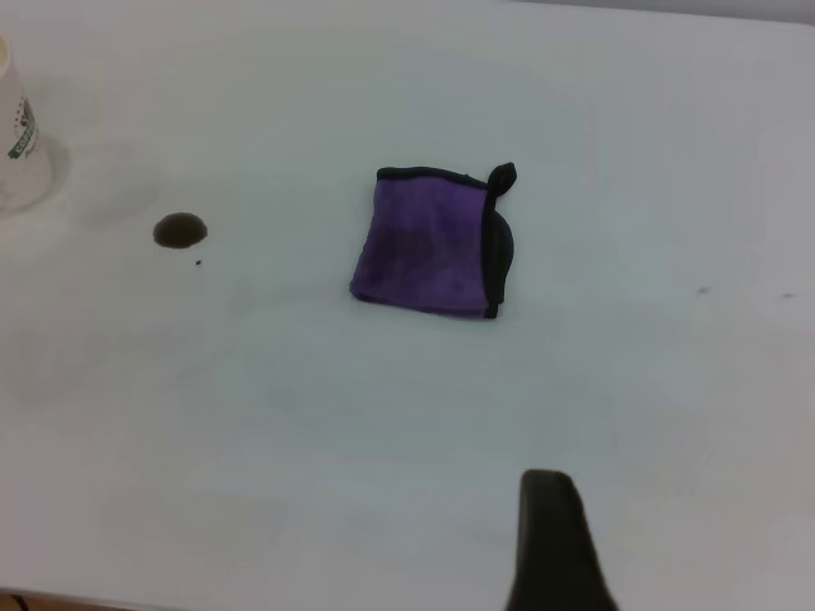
Would the cup appear on the right or left if this photo were shown mirrored?
=> right
After rotating the image 180 degrees, is the stain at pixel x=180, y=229 on the left or right of the cup?
=> left
